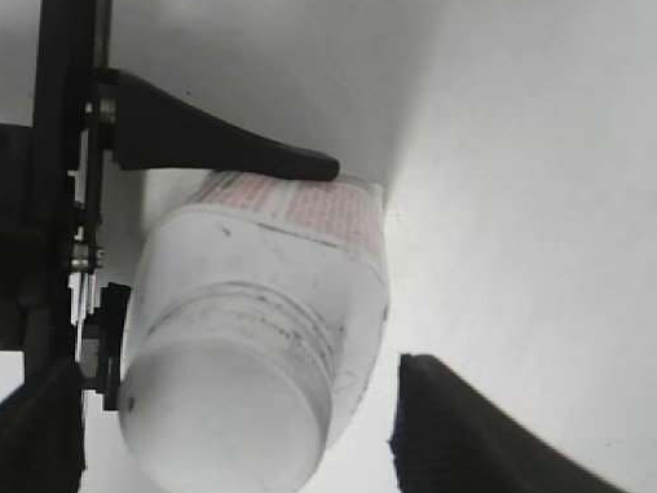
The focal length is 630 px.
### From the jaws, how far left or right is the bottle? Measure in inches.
Right 0.2 in

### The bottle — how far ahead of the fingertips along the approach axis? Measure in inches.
0.4 in

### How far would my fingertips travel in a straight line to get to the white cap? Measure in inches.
0.3 in

